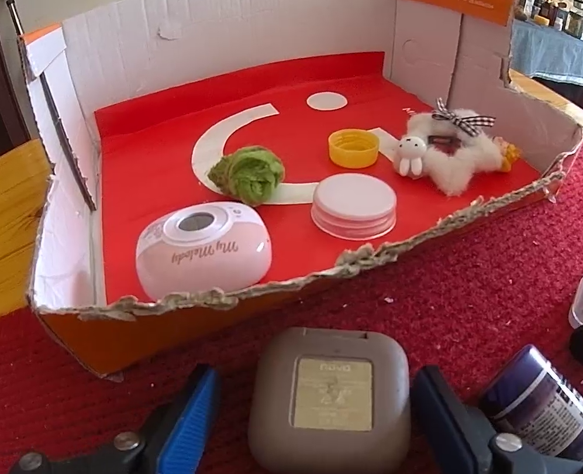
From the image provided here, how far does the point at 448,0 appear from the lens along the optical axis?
21.1 centimetres

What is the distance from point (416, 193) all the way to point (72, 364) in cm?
18.4

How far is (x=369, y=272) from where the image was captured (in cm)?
14.9

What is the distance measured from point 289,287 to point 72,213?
0.121 m

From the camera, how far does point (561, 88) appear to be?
1.343 metres

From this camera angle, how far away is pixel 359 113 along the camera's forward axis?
0.259 metres

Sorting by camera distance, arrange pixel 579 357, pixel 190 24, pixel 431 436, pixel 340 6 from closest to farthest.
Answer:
pixel 431 436 → pixel 579 357 → pixel 190 24 → pixel 340 6

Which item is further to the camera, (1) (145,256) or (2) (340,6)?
(2) (340,6)

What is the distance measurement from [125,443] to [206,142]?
7.86 inches

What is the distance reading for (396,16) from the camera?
0.273 m

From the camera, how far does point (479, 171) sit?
0.575ft

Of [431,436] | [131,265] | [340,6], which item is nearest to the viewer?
[431,436]

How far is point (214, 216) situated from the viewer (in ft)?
0.425

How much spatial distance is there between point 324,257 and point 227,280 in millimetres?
49

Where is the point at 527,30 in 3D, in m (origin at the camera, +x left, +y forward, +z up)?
(-0.676, 0.767, 0.649)

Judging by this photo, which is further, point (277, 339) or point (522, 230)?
point (522, 230)

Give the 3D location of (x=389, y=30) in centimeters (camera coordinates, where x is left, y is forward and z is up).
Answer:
(-8.5, 28.3, 19.3)

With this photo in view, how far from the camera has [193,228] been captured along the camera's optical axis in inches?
4.90

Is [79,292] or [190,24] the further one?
[190,24]

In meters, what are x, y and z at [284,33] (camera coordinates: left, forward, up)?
(0.008, 0.259, 0.166)

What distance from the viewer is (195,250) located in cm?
11.5

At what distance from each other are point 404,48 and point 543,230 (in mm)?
208

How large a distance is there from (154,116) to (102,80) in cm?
5.2
